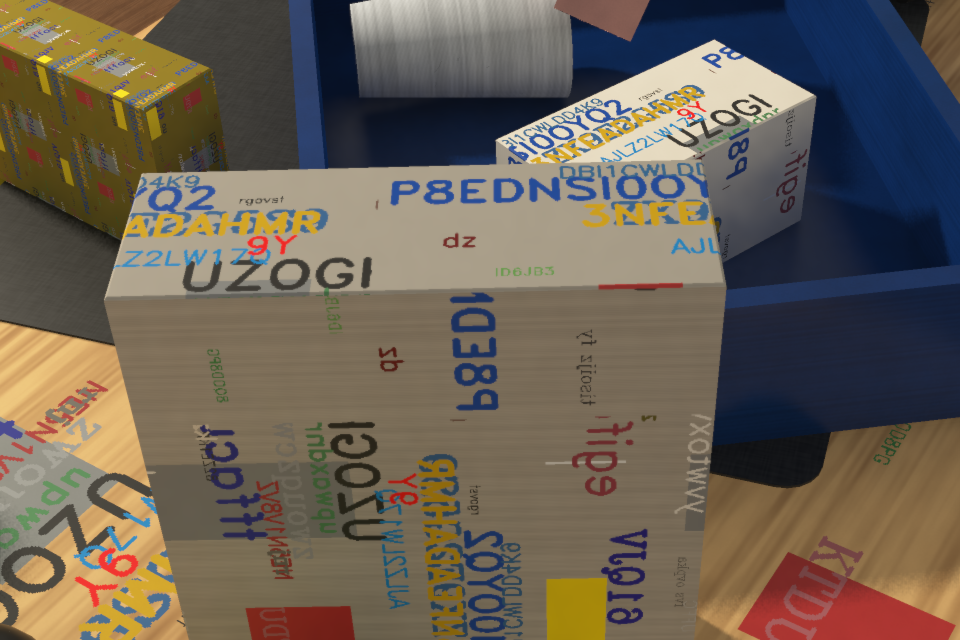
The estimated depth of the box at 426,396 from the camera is 17.0in.
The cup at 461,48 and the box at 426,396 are 15.7in apart.
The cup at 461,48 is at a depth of 31.4in.
